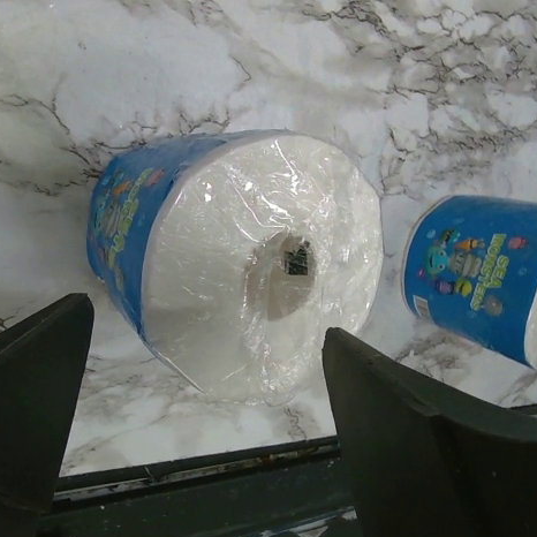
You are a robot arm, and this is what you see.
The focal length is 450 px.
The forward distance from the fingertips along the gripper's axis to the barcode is 13.3 cm.
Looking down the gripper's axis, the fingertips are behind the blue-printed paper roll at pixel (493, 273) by 11.1 cm.
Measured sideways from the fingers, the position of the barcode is 16.7 cm right.
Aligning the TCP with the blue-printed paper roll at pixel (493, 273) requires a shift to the right.
